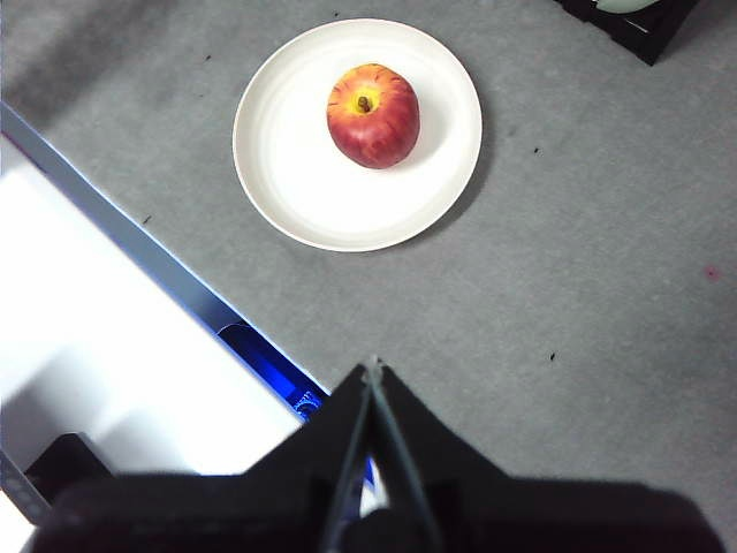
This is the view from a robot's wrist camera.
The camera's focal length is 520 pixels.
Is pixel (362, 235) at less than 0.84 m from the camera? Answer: Yep
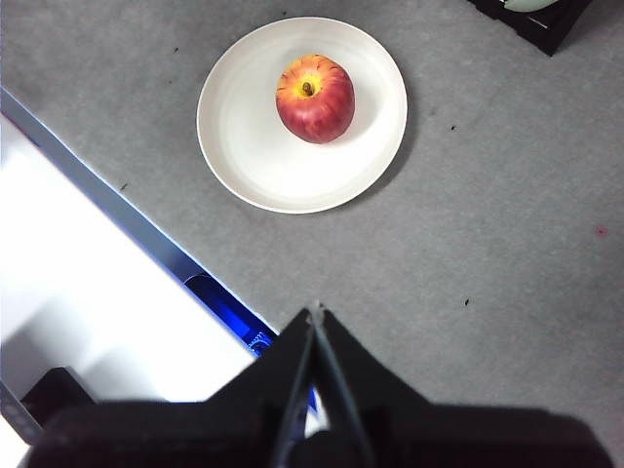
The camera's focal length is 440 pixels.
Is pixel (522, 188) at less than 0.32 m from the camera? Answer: Nope
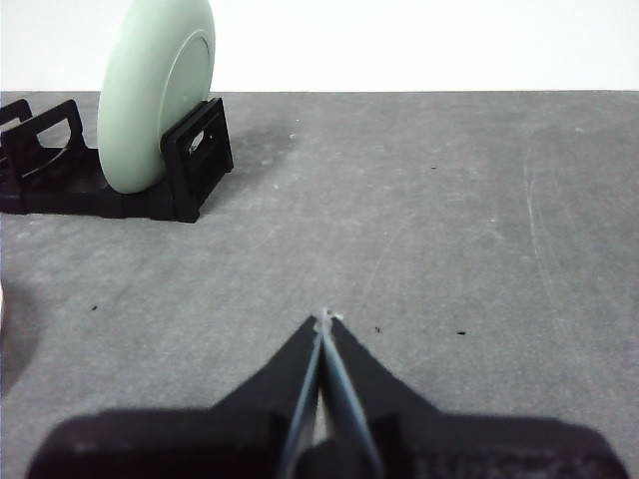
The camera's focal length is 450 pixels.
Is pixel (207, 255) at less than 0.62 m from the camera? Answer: Yep
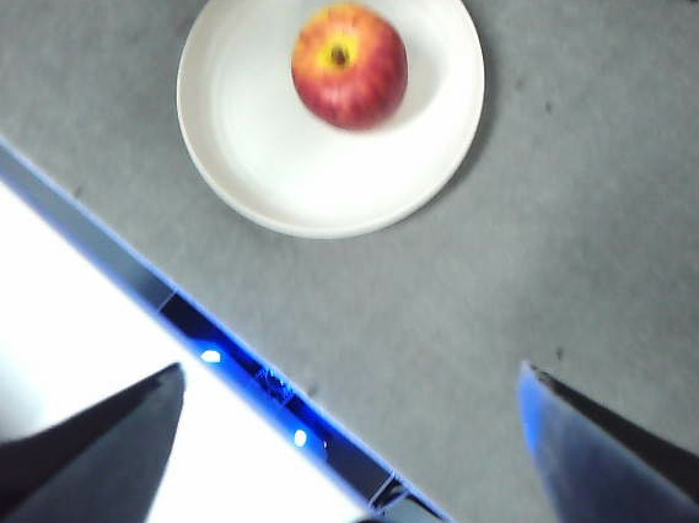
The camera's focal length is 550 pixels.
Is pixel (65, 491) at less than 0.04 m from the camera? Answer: Nope
